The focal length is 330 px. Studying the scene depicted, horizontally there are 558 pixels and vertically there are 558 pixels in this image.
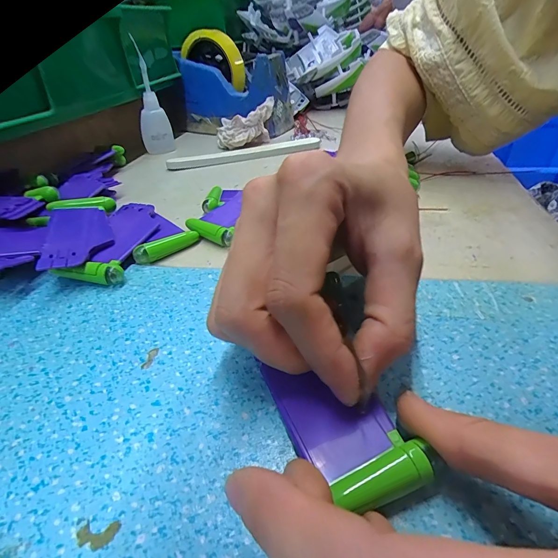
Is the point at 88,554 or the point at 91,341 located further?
the point at 91,341

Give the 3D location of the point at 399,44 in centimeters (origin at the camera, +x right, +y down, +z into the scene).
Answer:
(10.1, -19.6, 27.8)

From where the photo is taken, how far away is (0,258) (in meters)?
0.190

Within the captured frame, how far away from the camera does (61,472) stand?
114 millimetres

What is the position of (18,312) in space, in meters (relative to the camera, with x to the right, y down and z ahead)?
(-0.141, 0.018, 0.181)

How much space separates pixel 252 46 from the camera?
2.091 ft

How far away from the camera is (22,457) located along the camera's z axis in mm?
119

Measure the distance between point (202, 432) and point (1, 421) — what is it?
0.262 feet

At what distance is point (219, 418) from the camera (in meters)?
0.128

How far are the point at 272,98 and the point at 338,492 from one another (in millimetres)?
429

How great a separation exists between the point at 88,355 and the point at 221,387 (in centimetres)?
6.8

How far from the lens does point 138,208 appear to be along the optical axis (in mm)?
250

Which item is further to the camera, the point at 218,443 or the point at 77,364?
the point at 77,364

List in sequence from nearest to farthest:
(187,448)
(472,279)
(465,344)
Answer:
1. (187,448)
2. (465,344)
3. (472,279)

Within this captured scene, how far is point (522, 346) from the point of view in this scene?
0.145m

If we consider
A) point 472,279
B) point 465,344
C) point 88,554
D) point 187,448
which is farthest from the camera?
point 472,279

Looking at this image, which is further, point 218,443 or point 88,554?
point 218,443

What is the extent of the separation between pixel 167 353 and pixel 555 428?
155 mm

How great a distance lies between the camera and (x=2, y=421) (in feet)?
0.426

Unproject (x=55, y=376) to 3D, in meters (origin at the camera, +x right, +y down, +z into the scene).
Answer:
(-0.098, 0.043, 0.146)

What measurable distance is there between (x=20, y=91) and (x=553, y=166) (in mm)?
584

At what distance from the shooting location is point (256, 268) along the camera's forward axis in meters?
0.118

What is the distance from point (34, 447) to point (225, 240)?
0.475 ft
